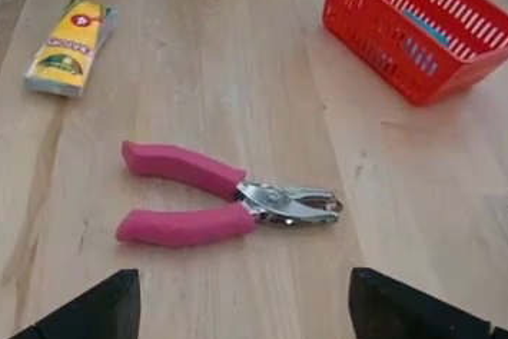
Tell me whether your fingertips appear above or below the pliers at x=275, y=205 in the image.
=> Below.
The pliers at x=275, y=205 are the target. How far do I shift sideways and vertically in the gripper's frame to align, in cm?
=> Right: 3.3 cm / down: 3.7 cm.
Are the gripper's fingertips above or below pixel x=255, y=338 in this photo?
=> Above.
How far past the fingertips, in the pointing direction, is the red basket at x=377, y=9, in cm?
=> 30.6 cm.
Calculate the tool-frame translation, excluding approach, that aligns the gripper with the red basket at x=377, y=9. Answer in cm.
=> Right: 13.0 cm / up: 7.5 cm.
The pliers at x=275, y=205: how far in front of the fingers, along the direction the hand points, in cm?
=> 15.7 cm.
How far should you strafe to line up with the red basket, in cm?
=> Right: 13.0 cm.
